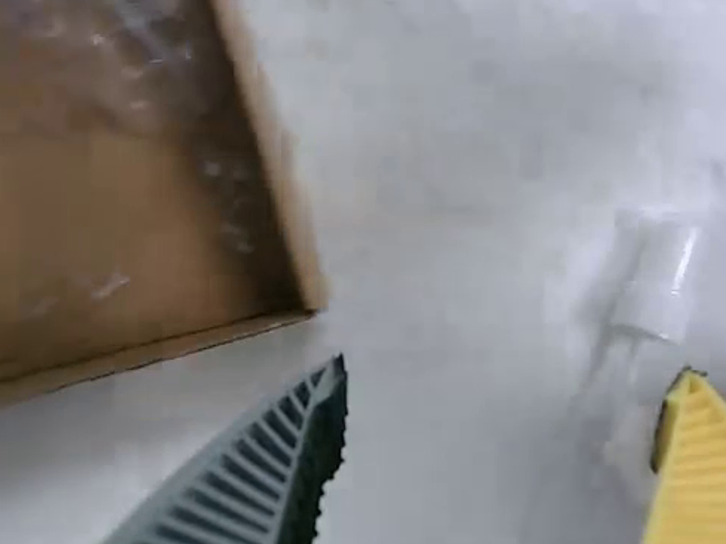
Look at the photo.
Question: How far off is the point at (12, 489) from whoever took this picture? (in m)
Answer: Maybe 0.216m.

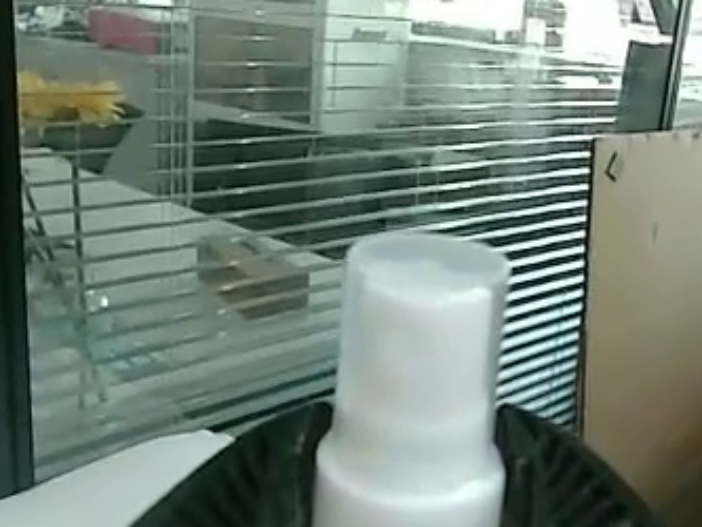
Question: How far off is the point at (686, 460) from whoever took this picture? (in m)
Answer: Maybe 1.387m.

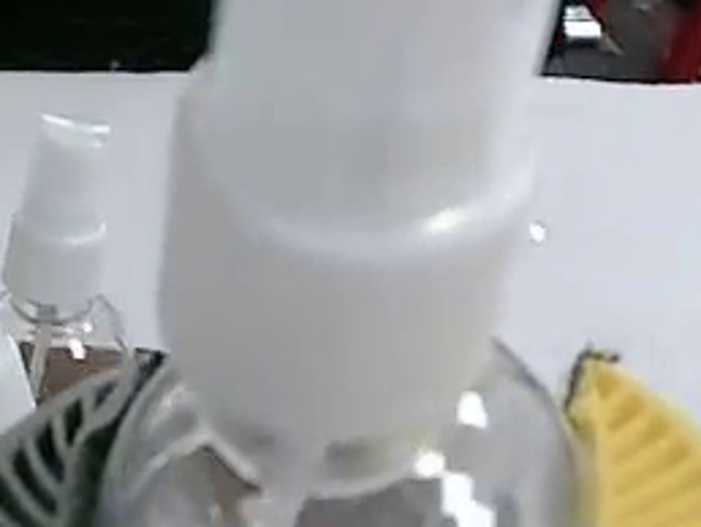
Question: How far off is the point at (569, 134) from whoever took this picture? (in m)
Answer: Maybe 0.496m.

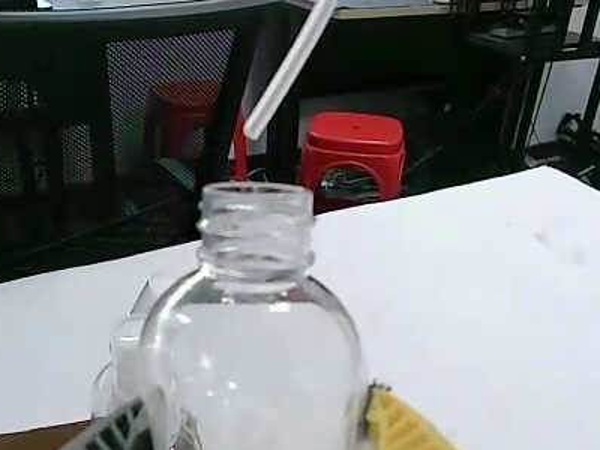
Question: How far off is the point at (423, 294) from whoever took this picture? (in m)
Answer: Maybe 0.520m.

